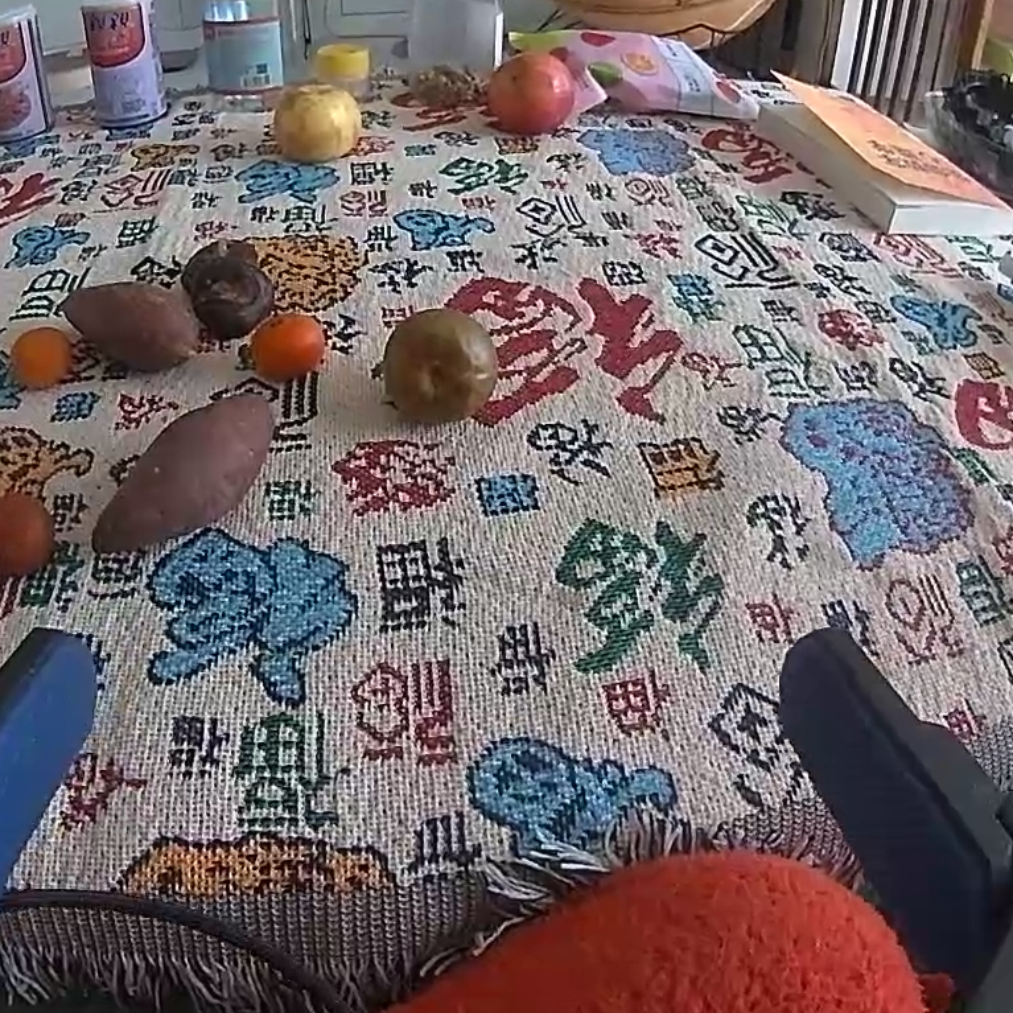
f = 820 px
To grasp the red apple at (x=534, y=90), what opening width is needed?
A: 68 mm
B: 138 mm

A

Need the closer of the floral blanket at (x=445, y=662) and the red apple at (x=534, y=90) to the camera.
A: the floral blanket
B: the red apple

A

